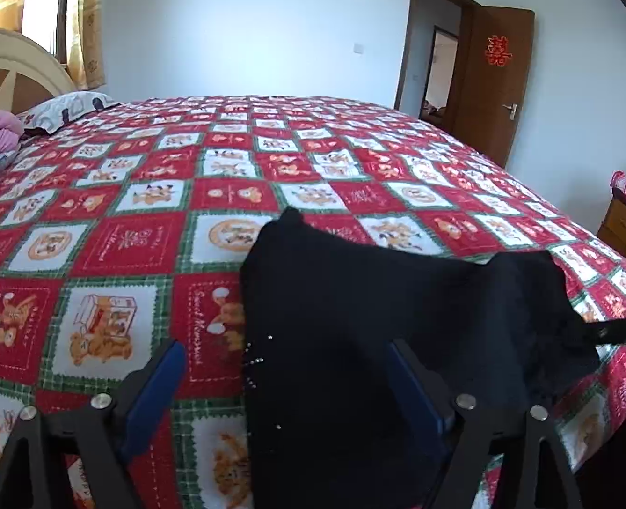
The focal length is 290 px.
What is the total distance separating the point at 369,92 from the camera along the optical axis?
2226 millimetres

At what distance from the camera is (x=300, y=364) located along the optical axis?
148 millimetres

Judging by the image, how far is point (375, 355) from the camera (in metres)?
0.158

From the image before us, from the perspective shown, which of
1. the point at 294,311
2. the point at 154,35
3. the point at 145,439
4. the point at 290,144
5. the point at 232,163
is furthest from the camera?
the point at 154,35

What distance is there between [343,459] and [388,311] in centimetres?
10.2

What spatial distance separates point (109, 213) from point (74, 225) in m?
0.042

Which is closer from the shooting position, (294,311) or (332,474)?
(332,474)

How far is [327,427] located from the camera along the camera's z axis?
0.398 ft

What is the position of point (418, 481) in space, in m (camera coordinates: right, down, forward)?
(0.054, 0.106, 0.098)

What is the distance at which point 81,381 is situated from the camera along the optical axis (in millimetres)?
115

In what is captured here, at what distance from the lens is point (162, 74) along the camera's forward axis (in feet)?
5.273

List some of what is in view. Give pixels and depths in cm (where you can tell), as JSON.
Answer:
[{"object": "wooden cabinet", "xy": [622, 222]}, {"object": "brown door", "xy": [496, 82], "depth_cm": 190.2}, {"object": "patterned pillow", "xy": [66, 107], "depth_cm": 63.6}]

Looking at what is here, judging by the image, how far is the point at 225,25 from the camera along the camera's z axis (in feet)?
5.058

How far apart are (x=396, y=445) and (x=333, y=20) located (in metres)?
2.562

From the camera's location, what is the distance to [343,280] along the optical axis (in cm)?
19.9

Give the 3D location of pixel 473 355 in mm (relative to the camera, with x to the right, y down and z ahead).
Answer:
(107, 64, 159)

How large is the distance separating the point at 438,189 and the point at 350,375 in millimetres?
388

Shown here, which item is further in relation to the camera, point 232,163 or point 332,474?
point 232,163
